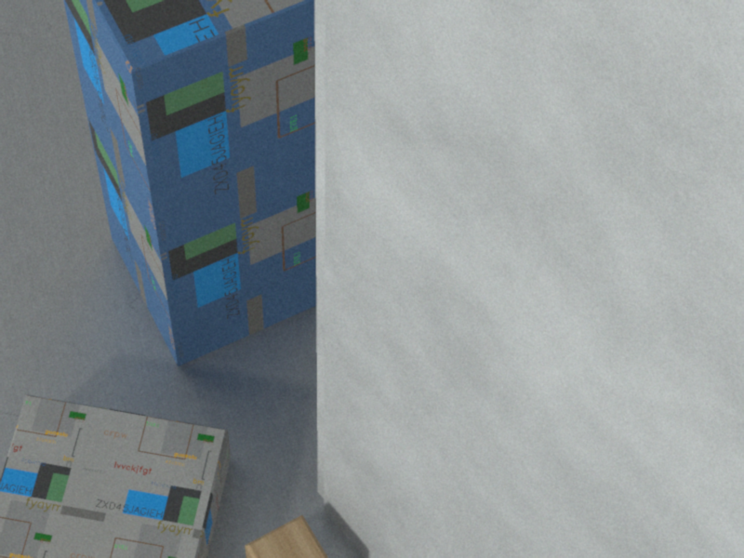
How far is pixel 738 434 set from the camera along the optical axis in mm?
391

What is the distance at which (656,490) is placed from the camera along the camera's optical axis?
444 mm

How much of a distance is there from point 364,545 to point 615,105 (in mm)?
377

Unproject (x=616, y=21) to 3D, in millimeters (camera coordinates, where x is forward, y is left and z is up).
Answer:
(333, -45, 47)

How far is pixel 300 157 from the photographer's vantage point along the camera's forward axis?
656mm

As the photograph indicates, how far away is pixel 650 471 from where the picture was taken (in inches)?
17.32

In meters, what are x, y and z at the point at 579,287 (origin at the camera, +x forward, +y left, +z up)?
(0.411, -0.047, -0.002)

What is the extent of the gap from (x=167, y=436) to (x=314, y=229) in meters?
0.10

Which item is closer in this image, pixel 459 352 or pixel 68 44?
pixel 459 352

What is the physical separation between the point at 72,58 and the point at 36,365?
155mm

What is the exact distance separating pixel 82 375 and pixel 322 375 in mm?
158

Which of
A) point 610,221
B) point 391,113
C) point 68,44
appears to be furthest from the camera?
point 68,44

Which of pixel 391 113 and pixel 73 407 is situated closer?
pixel 391 113

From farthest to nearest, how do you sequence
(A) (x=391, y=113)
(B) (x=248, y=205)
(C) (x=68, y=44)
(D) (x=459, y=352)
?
1. (C) (x=68, y=44)
2. (B) (x=248, y=205)
3. (D) (x=459, y=352)
4. (A) (x=391, y=113)

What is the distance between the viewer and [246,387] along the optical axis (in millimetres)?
743

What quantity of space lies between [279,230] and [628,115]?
354 millimetres

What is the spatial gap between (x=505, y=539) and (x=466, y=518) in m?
0.02

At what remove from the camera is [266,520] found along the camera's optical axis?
2.346ft

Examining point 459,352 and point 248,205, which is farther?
point 248,205

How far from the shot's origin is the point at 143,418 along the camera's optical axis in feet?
2.31

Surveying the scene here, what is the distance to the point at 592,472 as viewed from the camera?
47.0cm

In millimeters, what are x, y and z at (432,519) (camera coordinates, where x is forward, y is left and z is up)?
(607, -20, -80)

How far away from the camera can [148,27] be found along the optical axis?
22.50 inches
